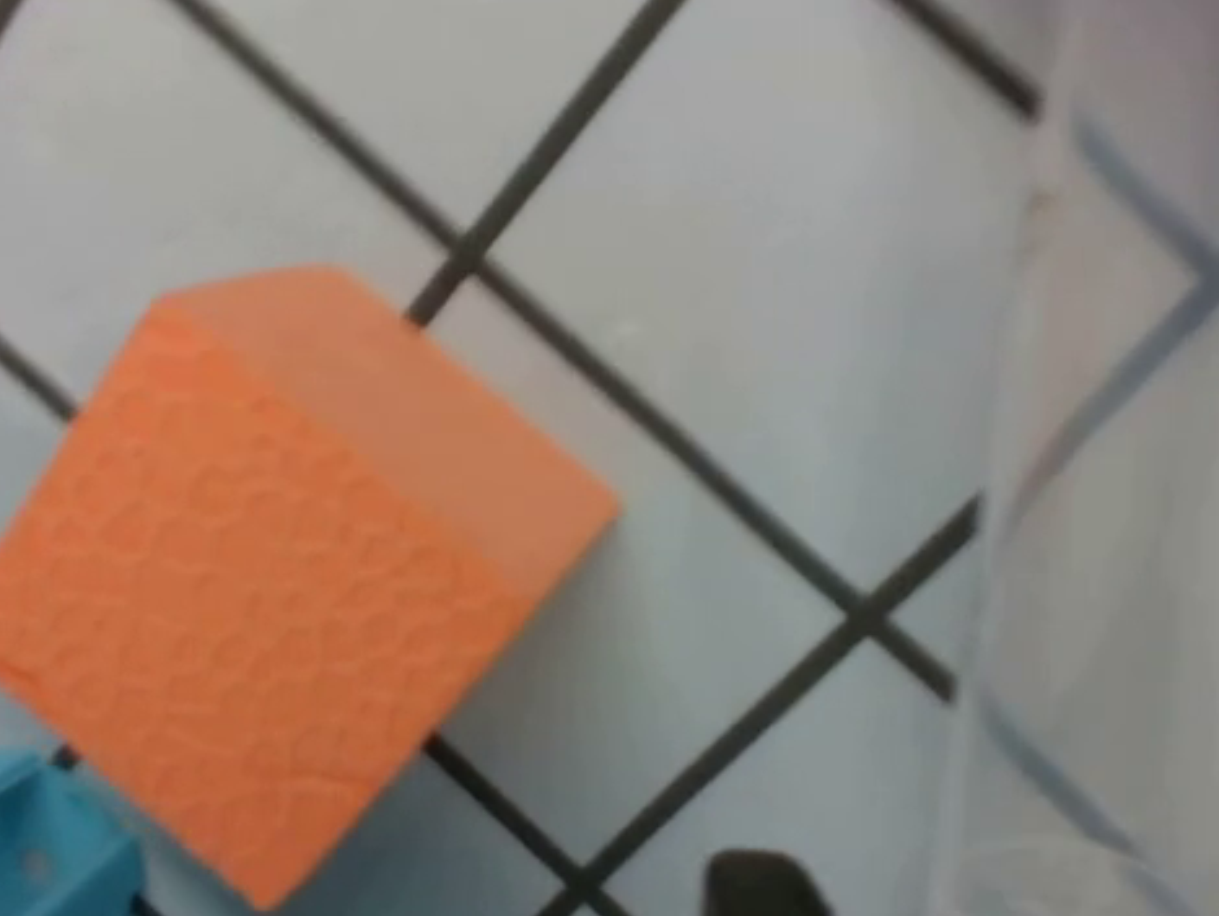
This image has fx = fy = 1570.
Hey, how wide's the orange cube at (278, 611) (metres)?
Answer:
0.037 m
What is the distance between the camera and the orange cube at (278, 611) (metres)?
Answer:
0.124 m
